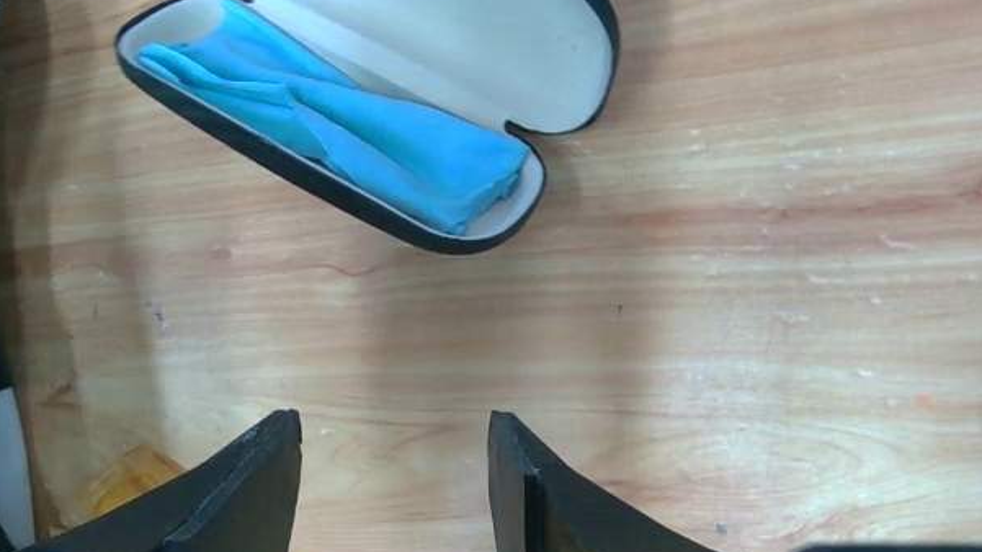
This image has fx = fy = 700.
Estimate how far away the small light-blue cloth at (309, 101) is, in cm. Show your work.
Real span ≈ 12.5 cm
Opposite edges: (189, 42), (501, 196)
Span in pixels = √((501 - 189)² + (196 - 42)²) = 348 px
Distance from the camera = focal length × real span / span in pixels = 700 × 12.5 / 348 = 25.1 cm
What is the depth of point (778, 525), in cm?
23.1
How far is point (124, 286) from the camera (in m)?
0.306
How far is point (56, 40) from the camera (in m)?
0.305
